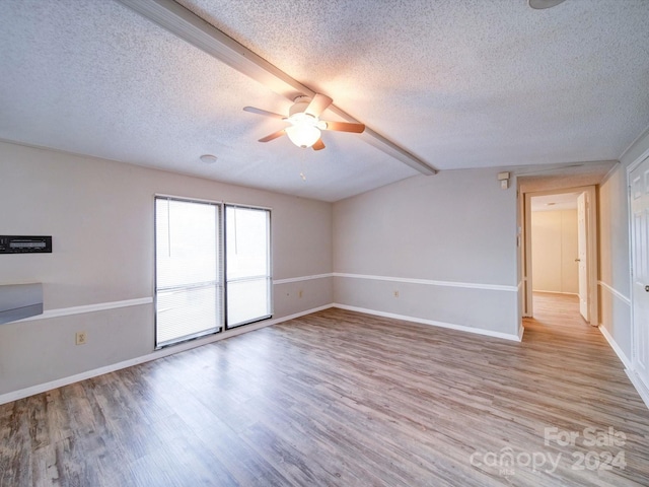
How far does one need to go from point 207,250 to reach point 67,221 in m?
1.55

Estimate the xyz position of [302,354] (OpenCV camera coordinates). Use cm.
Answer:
(-28, 145, 348)

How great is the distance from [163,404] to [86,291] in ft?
5.09

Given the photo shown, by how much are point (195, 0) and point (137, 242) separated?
9.19 ft

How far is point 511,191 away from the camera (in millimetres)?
3930

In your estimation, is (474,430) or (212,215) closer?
(474,430)

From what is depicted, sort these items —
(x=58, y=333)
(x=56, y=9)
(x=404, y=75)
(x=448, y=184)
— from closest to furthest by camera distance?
1. (x=56, y=9)
2. (x=404, y=75)
3. (x=58, y=333)
4. (x=448, y=184)

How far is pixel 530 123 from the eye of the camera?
249 centimetres

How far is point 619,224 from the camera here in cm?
322

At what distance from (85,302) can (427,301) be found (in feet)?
15.8

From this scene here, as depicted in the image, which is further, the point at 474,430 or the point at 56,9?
the point at 474,430

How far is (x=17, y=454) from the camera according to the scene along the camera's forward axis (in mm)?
1854

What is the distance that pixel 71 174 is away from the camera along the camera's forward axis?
2.83 meters

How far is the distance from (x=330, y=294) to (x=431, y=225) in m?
2.68

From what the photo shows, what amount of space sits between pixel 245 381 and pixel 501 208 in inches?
165

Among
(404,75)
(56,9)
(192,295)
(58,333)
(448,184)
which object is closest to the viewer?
(56,9)

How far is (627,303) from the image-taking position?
2984mm

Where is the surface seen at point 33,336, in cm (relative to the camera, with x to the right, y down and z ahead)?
(-284, 91, 261)

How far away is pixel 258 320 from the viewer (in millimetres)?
4633

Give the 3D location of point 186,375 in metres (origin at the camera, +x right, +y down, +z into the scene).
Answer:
(-1.53, 1.46, 2.95)

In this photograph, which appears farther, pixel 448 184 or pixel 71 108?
pixel 448 184

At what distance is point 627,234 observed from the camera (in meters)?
2.95

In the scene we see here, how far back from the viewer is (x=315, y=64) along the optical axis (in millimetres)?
1820
